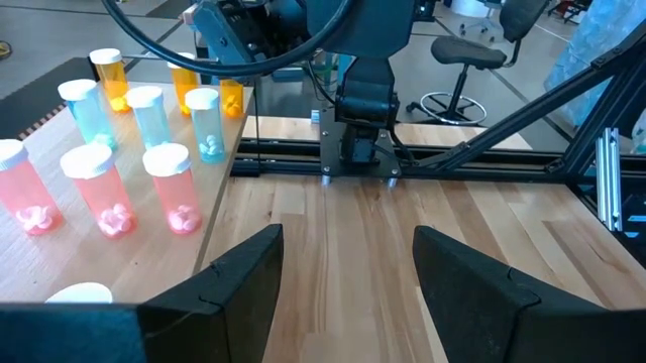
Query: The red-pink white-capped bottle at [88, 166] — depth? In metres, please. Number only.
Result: 0.194
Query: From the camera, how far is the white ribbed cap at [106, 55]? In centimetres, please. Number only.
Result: 33.3
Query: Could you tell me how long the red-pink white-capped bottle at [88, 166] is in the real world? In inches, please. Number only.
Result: 2.6
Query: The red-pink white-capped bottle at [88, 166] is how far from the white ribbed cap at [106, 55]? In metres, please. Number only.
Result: 0.202
